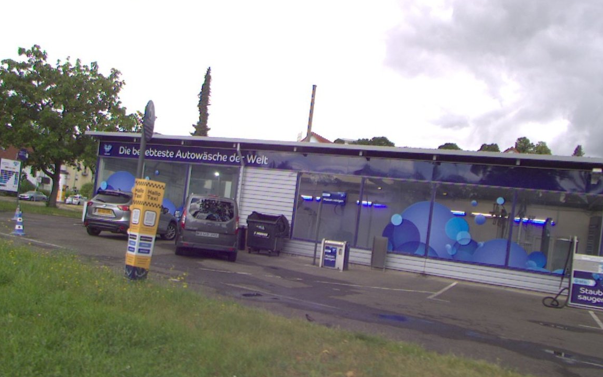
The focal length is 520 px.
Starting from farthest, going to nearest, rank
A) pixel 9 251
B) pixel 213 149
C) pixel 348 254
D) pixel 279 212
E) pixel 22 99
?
pixel 22 99
pixel 213 149
pixel 279 212
pixel 348 254
pixel 9 251

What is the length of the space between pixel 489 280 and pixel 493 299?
9.85 ft

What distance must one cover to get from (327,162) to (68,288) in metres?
13.6

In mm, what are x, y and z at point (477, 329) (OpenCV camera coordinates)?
(2961, 2297, 8698)

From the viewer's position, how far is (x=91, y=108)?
33876mm

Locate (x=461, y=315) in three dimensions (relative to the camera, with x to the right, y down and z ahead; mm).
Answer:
(3131, 2405, 10110)

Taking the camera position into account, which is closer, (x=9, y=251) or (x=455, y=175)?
(x=9, y=251)

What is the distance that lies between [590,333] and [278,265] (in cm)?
858

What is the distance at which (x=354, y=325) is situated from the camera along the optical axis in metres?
7.42

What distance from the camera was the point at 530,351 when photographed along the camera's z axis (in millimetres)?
7446

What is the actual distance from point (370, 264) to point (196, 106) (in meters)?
37.3

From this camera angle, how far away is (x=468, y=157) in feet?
56.2

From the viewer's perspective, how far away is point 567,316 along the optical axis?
39.4 ft

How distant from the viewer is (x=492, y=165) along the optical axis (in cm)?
1689

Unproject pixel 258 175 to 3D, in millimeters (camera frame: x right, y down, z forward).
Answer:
(-1680, -449, 20186)

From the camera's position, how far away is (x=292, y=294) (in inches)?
397

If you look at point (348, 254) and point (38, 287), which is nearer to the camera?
point (38, 287)

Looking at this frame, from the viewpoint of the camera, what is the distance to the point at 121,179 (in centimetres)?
2288

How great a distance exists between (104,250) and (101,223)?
11.4 feet

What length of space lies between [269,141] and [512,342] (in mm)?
12901

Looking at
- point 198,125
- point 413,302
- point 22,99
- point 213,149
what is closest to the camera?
point 413,302

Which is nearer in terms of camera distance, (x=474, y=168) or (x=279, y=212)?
(x=474, y=168)

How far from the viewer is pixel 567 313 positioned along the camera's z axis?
12612mm
